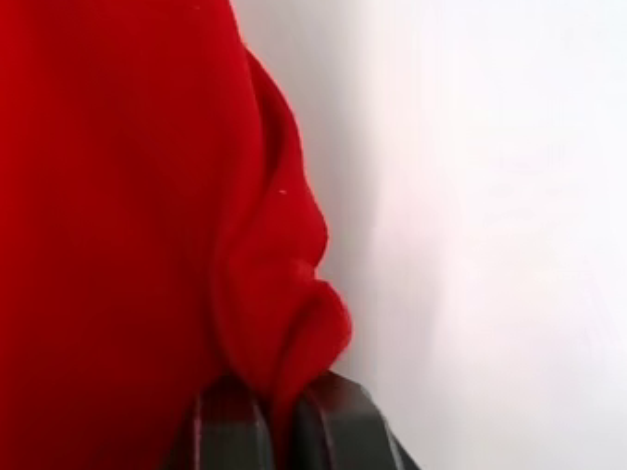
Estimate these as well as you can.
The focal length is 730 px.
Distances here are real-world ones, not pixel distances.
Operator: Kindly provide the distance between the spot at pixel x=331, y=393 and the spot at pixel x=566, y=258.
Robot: 4.6 centimeters or so.
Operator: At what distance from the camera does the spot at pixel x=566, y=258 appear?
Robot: Approximately 10.5 centimeters.
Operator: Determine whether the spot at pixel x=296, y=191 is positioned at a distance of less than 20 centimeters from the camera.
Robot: Yes
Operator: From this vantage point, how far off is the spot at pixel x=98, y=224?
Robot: About 9.6 centimeters from the camera.
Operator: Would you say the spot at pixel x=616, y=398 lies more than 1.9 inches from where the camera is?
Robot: Yes
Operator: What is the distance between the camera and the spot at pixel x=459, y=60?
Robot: 10.7 centimeters or so.
